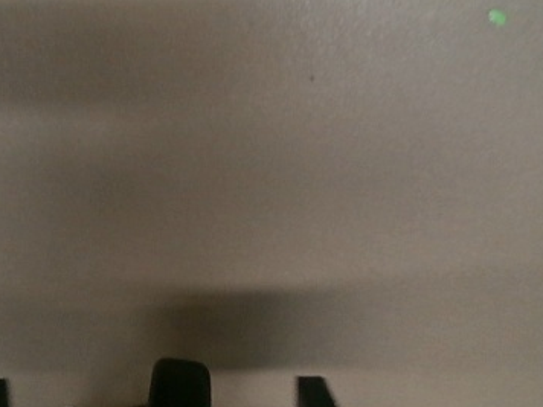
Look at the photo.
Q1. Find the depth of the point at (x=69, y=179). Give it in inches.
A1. 6.7

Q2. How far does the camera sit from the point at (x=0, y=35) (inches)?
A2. 6.2

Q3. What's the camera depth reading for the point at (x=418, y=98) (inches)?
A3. 6.9

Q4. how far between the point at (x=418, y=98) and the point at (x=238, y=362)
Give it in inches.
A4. 3.9

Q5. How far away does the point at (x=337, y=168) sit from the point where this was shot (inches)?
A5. 7.0

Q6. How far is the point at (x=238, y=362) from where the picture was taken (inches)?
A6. 7.7

